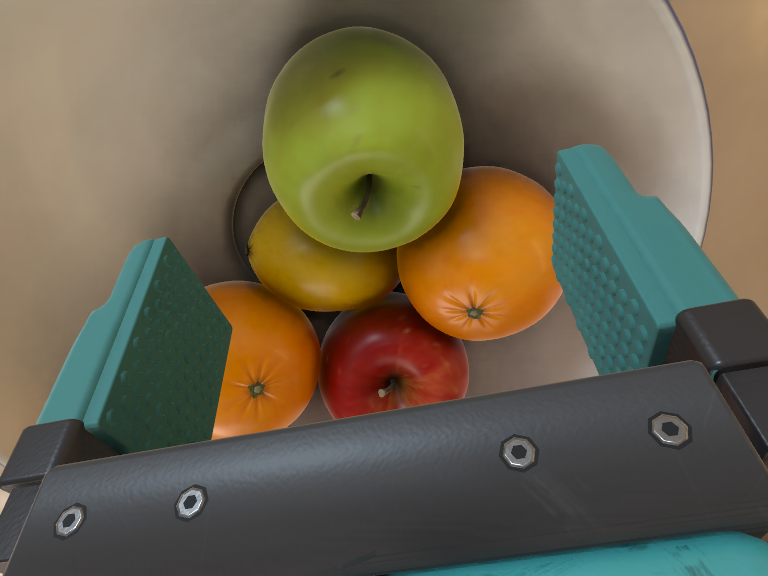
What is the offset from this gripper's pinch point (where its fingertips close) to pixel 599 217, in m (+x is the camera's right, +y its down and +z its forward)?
(0.045, -0.004, -0.036)

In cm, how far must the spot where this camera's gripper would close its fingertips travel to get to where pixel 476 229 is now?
6.7

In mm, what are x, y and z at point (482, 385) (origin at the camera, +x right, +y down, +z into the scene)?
(57, 56, 283)

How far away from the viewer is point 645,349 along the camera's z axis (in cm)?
8.3

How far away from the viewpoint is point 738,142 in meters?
0.286

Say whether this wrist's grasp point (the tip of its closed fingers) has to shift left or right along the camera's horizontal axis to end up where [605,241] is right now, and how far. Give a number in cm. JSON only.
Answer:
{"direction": "right", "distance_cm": 4.5}

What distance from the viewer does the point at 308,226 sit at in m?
0.175

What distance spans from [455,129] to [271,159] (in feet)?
0.204

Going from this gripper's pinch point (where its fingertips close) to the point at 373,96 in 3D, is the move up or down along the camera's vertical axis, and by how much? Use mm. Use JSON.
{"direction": "up", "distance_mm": 48}

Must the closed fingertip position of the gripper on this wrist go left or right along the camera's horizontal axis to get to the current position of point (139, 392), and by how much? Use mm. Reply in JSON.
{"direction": "left", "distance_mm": 46}

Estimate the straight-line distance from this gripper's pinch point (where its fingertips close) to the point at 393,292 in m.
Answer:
0.126

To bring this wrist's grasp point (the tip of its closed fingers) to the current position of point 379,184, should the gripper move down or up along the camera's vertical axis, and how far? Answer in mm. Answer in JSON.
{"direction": "up", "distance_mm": 27}

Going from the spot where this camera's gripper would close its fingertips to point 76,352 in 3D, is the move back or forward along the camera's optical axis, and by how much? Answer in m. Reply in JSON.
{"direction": "back", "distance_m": 0.031}

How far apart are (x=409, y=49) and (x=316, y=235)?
70 millimetres

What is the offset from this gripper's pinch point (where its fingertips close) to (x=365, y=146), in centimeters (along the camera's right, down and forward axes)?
(-0.2, -3.3, 1.8)

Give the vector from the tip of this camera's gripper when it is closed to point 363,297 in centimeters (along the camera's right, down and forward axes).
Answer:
(-0.6, 1.4, 9.1)

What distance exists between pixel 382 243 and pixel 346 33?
0.236 ft

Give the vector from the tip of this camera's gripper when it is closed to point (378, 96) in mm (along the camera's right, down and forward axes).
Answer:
(2, -48, 17)

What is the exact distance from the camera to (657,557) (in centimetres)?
5.1

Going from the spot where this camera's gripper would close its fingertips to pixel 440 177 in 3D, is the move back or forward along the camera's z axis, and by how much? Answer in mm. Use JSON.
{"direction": "forward", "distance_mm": 31}
